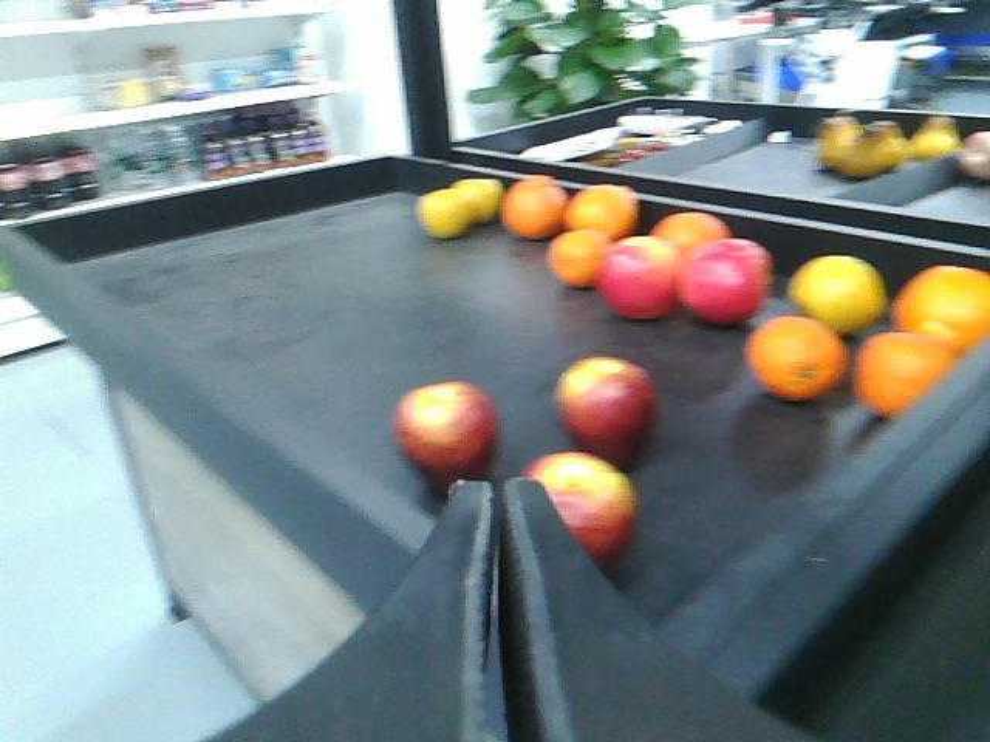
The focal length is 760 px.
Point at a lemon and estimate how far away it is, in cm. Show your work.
Location: (837, 289)
Opposite edges: (801, 267), (882, 314)
Apparent size = sqrt((882 - 801)^2 + (314 - 267)^2) = 94 px
True size ≈ 9.2 cm
Distance = focal length * true size / apparent size = 760 * 9.2 / 94 = 74.4 cm
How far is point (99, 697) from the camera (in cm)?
129.1
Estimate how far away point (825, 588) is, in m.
0.384
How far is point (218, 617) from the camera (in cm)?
114.2
